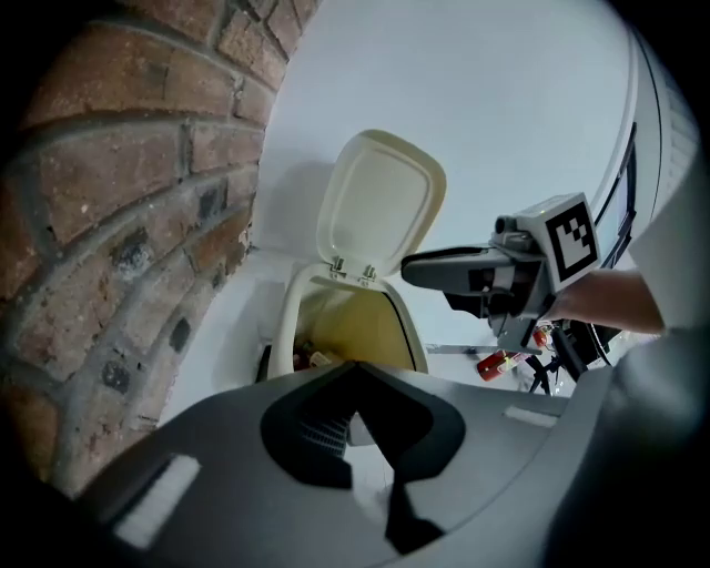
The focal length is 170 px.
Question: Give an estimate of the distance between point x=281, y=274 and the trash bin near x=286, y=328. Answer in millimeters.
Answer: Around 181 millimetres.

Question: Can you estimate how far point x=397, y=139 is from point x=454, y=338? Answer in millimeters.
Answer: Just about 842 millimetres.

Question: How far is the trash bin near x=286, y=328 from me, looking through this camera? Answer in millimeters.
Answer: About 187 millimetres.

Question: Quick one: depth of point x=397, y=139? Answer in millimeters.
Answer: Roughly 189 millimetres.

